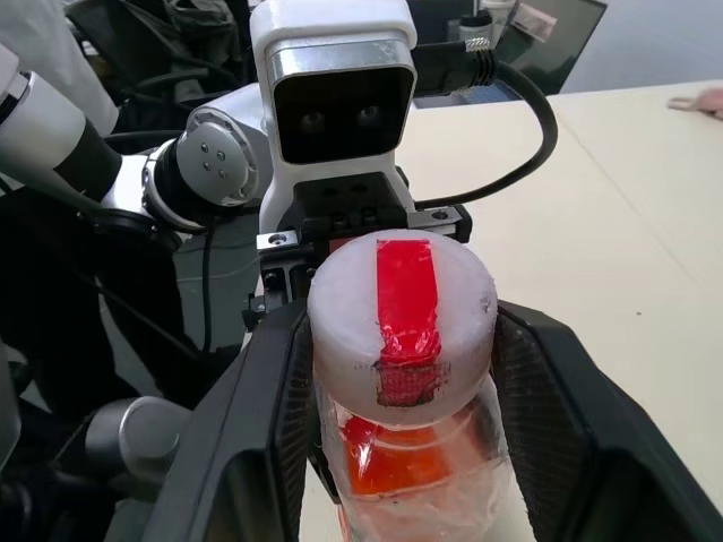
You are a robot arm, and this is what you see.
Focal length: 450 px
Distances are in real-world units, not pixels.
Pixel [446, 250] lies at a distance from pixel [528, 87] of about 93 millimeters.
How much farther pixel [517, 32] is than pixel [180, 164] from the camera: 722 millimeters.
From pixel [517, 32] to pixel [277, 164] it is 1071 millimeters.
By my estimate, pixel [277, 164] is 145 millimeters from the camera.
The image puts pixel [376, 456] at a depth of 111 millimeters.
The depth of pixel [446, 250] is 93 millimeters.
